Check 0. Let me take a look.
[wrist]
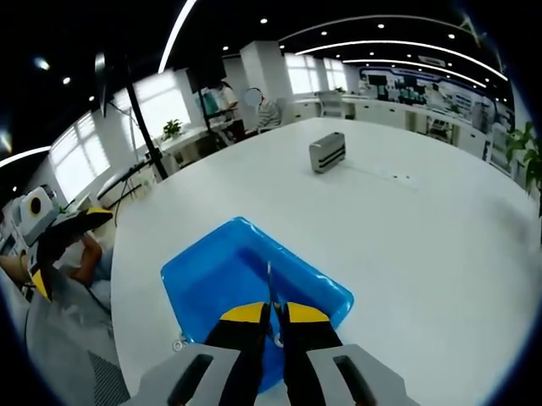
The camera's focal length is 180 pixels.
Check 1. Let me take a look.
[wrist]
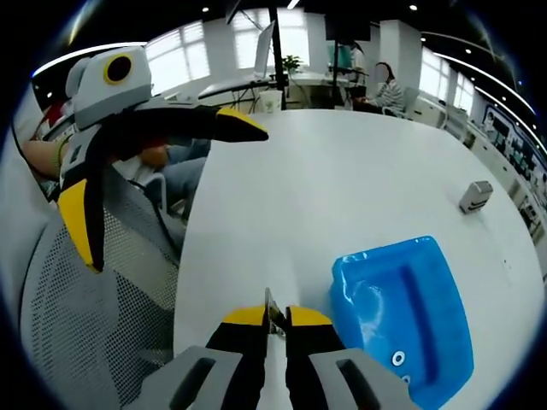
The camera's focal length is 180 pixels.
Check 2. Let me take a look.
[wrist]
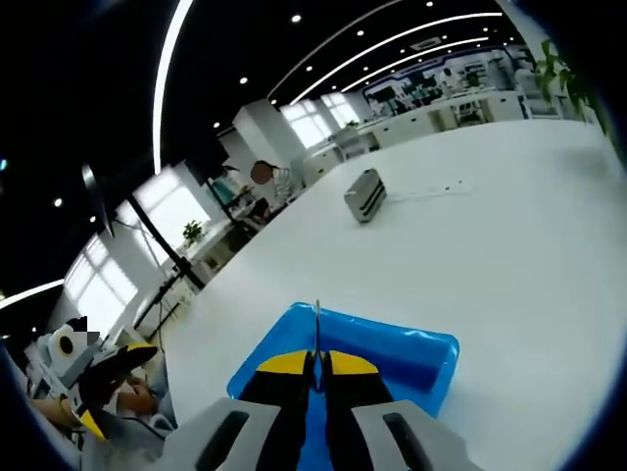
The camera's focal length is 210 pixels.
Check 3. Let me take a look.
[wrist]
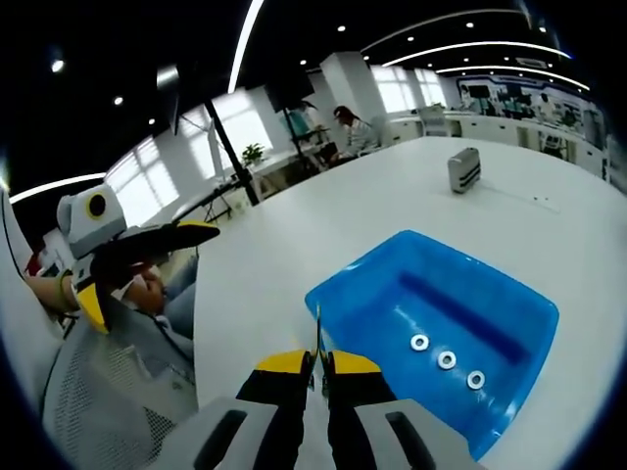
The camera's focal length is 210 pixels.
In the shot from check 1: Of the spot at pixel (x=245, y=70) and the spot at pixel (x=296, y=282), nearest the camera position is the spot at pixel (x=296, y=282).
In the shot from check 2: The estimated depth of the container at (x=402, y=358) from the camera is 0.138 meters.
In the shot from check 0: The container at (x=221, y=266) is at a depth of 0.218 meters.
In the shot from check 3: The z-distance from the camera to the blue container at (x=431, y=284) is 0.176 meters.
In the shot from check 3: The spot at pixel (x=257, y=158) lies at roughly 2.784 meters from the camera.
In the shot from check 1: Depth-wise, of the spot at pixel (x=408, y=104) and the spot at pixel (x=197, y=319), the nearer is the spot at pixel (x=197, y=319).
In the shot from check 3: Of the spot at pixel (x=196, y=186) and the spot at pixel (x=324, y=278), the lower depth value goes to the spot at pixel (x=324, y=278).
